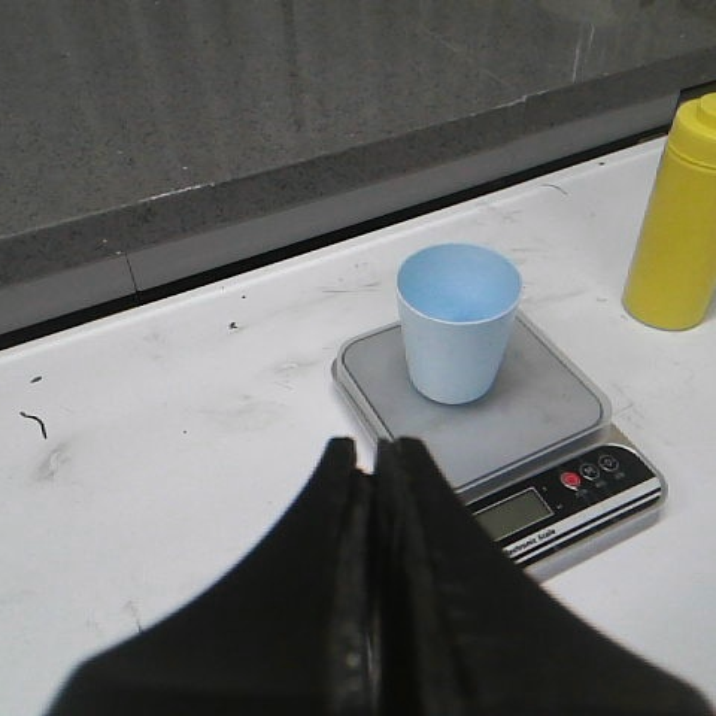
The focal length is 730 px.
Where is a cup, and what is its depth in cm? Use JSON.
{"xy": [460, 290], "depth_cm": 46.7}
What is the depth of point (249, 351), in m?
0.558
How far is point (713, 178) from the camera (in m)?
0.477
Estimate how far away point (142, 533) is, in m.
0.443
